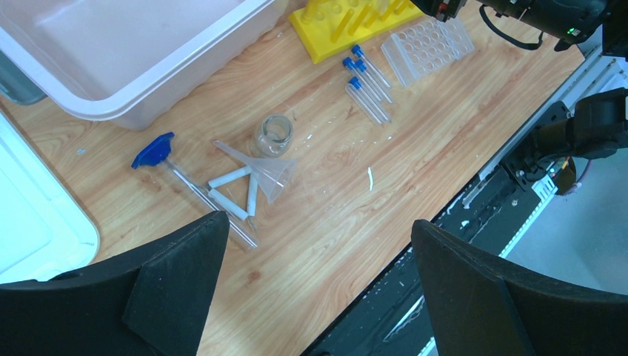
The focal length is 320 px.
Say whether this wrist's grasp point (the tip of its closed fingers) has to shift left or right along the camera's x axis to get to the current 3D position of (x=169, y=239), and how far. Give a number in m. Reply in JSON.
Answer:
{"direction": "left", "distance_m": 0.049}

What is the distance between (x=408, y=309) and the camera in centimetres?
45.3

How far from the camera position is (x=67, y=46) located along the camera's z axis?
0.367 meters

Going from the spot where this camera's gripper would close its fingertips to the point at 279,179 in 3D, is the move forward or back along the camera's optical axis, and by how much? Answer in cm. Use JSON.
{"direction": "forward", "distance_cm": 25.7}

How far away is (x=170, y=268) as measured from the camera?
0.095 m

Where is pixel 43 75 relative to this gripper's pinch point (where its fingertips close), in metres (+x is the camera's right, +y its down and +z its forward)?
(-0.204, -0.097, 0.084)

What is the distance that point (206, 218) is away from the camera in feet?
0.433

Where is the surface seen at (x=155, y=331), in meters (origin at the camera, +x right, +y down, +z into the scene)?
(-0.045, 0.041, 0.087)

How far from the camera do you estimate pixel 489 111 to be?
0.548m

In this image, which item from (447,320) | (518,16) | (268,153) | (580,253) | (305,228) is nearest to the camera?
(447,320)

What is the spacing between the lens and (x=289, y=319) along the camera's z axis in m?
0.406

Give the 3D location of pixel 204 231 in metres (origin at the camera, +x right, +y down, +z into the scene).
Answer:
(-0.044, 0.019, 0.120)

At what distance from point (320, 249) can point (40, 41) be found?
40.4 centimetres

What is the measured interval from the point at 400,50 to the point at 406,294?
1.157ft

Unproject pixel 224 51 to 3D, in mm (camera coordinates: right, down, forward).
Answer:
(-109, -147, 361)

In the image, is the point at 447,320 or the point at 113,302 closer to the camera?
the point at 113,302

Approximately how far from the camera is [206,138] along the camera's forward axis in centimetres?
40.4

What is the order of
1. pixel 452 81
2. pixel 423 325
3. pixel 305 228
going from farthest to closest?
pixel 452 81 → pixel 423 325 → pixel 305 228

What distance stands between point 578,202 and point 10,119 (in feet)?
2.813

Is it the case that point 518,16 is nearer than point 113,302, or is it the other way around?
point 113,302

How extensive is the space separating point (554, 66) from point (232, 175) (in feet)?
2.101

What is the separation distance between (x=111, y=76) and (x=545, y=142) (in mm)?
653

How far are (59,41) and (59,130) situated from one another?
10.4 centimetres

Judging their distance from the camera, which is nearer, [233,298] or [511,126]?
[233,298]

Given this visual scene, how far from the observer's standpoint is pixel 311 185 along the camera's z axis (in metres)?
0.437

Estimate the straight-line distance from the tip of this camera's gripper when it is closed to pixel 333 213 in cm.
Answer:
29.4

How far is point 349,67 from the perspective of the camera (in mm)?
472
